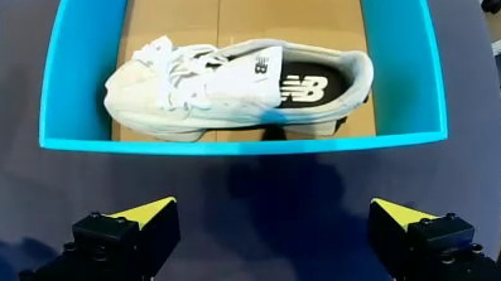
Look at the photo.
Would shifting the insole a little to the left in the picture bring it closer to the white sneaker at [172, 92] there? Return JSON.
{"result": "yes"}
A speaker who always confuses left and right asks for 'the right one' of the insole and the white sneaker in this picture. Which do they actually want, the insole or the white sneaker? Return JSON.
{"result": "the white sneaker"}
